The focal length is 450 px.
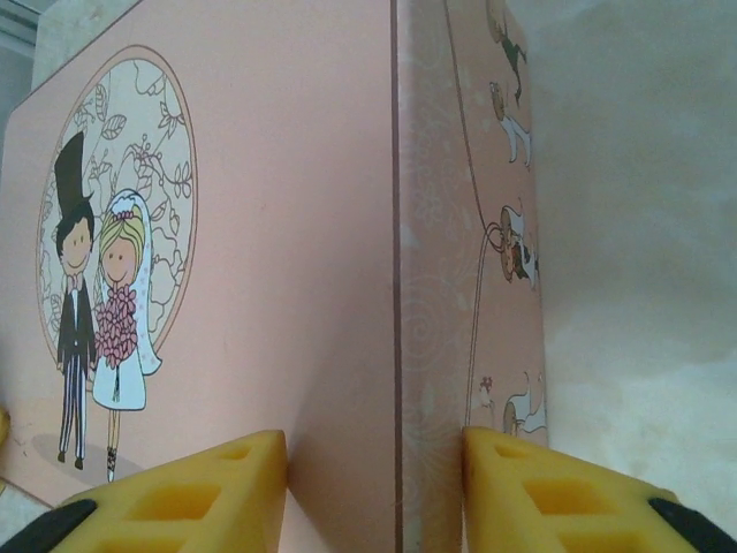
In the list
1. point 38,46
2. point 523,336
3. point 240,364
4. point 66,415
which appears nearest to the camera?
point 240,364

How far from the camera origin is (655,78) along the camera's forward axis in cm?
13.4

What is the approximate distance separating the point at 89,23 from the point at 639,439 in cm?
49.7

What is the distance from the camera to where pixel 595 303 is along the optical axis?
0.457 feet

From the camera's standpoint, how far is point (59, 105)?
182 millimetres

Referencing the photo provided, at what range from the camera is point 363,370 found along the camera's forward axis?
83 mm

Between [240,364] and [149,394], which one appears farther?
[149,394]

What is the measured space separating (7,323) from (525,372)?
223mm

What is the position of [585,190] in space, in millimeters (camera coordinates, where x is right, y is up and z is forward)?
(69, 29, 143)

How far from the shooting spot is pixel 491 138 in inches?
4.58

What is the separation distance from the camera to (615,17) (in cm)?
14.2

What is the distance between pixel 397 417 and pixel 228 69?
95 mm

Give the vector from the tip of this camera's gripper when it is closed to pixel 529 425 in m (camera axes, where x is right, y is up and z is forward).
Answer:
(0.044, -0.005, 0.033)

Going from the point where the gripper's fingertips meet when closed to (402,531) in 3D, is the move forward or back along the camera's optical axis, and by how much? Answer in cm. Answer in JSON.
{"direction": "back", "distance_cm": 1.7}

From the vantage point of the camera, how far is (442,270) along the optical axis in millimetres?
88

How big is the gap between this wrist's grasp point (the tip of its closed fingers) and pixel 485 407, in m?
0.027

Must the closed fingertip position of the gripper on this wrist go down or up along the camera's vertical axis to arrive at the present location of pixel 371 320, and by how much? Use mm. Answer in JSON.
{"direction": "up", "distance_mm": 28}

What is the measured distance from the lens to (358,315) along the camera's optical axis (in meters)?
0.085

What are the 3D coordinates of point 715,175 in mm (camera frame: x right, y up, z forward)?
(96, 29, 124)

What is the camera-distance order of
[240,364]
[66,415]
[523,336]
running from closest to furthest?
[240,364] < [523,336] < [66,415]

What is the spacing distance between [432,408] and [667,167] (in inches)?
4.18

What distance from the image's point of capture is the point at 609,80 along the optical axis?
0.141 m

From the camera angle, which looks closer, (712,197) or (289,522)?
(289,522)

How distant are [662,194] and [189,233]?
134mm

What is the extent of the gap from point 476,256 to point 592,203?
2.51 inches

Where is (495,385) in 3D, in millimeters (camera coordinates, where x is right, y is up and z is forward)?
(30, -25, 107)

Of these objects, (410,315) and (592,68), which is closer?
(410,315)
